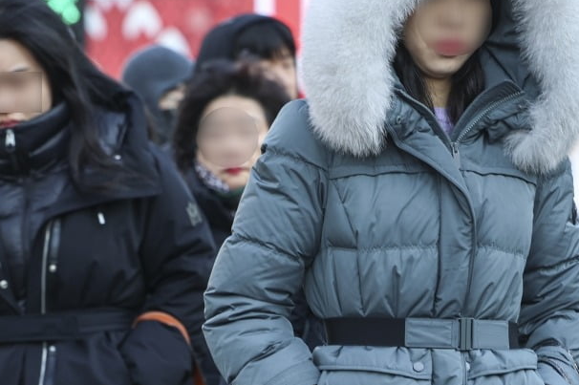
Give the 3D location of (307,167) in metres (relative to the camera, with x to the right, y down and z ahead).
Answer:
(0.03, -0.05, 8.47)

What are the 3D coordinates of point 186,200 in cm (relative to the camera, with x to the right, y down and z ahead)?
(-26, 2, 1119)

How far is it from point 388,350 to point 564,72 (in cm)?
82

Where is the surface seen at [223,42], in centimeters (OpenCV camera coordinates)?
(-22, -49, 1463)

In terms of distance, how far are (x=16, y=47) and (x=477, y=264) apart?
111 inches

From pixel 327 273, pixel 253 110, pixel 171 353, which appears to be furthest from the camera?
pixel 253 110

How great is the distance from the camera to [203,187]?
42.4 ft

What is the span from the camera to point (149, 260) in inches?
434

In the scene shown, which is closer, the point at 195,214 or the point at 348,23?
the point at 348,23

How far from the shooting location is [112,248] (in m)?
10.8

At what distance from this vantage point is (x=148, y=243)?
11.0 meters

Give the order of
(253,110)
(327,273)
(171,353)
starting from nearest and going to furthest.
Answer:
(327,273), (171,353), (253,110)

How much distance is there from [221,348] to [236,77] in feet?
15.4

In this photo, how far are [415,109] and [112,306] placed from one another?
2.47 m

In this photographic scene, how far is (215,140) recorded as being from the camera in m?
13.1

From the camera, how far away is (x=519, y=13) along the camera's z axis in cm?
893

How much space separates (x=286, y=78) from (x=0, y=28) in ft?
11.7

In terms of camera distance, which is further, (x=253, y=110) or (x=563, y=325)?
(x=253, y=110)

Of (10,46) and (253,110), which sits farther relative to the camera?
(253,110)

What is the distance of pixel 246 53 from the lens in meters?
14.3

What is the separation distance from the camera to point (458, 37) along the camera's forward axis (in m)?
8.74

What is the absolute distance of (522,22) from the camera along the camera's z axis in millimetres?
8913

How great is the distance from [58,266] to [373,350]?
246cm
